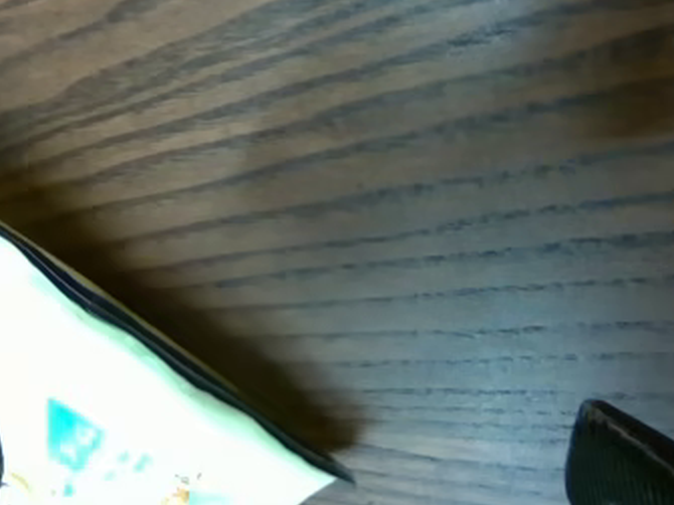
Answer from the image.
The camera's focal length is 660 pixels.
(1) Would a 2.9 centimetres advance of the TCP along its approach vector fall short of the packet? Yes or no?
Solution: yes
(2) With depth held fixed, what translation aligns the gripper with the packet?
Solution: left: 3.3 centimetres, down: 6.6 centimetres
